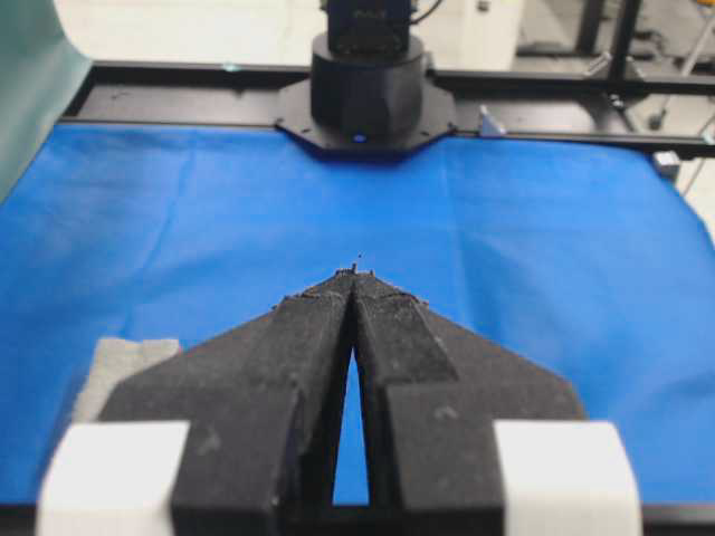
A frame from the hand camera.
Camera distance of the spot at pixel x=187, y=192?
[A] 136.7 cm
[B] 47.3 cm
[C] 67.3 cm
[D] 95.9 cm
C

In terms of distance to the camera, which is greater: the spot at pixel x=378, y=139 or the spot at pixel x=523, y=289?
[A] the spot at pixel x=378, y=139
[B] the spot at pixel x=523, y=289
A

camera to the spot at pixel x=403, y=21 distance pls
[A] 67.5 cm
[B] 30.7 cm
A

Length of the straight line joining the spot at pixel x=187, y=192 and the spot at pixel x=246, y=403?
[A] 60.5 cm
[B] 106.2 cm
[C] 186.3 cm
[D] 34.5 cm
A

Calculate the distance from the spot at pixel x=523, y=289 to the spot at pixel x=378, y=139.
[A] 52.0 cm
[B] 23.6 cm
B

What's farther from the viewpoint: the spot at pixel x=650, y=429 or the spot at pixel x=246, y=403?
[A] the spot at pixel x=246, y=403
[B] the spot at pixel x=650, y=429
B

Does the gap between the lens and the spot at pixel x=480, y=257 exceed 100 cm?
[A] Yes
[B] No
B

